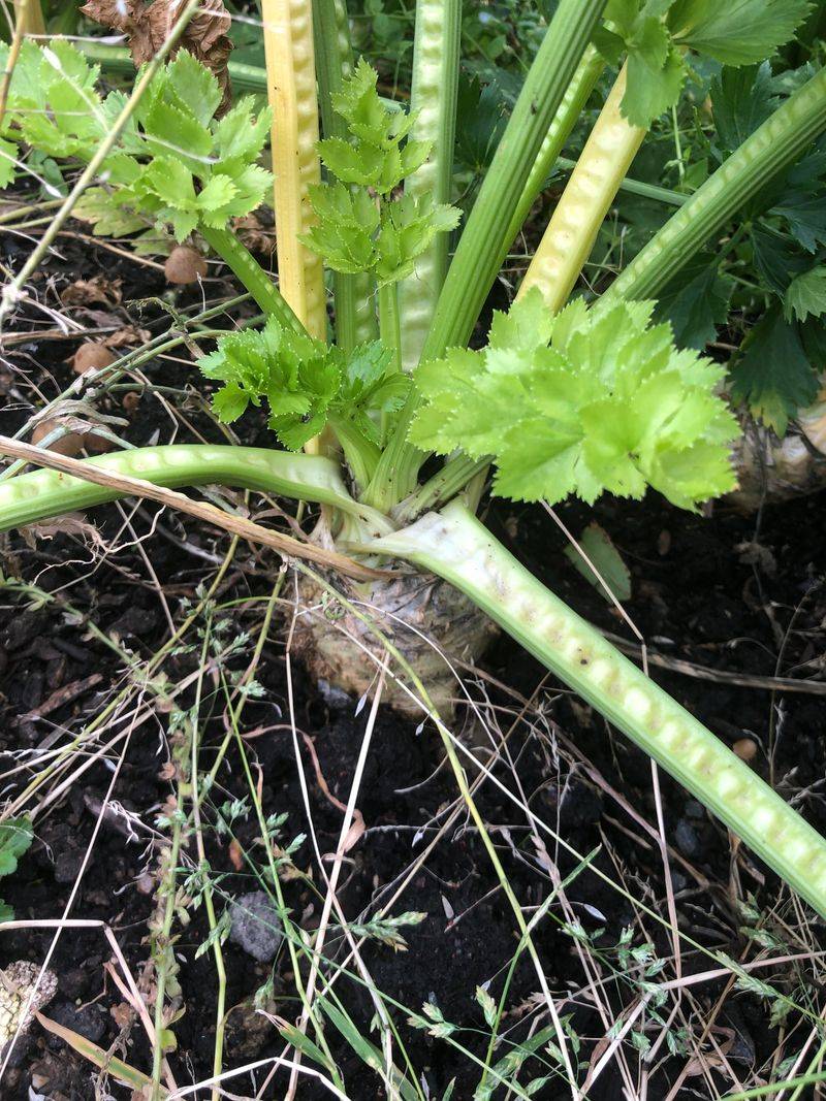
Prompt: I need to know which is nearer the camera, the young green leaf at (580, 408) or the ribbed stalk at (584, 202).
Response: The young green leaf

Prompt: Estimate the distance that separates the young green leaf at (580, 408) and the ribbed stalk at (584, 202).
Response: 14.4 cm

Prompt: Guess how far the small stone at (256, 926) is from the lens.
Response: 50.9 cm

Prompt: Next: the green stalk at (558, 136) or the spot at (549, 464), which is closer to the camera?
Response: The spot at (549, 464)

Prompt: In this image, is the spot at (375, 551) over 30 cm away from the camera? True or false?
Response: True

Prompt: How far are the small stone at (256, 926) and the spot at (375, 551) from each other?
Response: 14.9 cm

Prompt: What's the distance between the spot at (549, 464) and the green stalk at (558, 136)?
Response: 16.2 cm

Prompt: Along the viewing direction, how far away is the spot at (119, 596)?
Response: 58.3 cm

